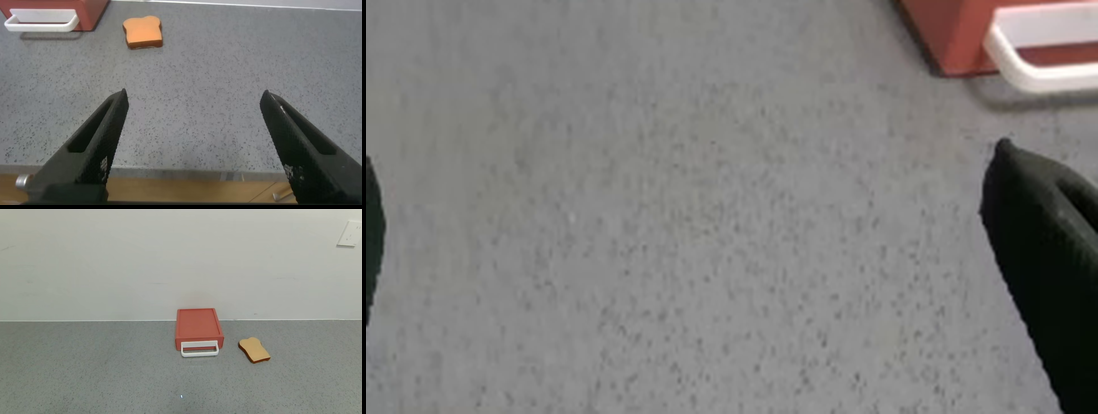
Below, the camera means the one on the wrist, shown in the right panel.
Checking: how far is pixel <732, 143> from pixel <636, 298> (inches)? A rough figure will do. 5 in
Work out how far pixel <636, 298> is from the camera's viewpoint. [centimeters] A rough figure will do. 44 cm
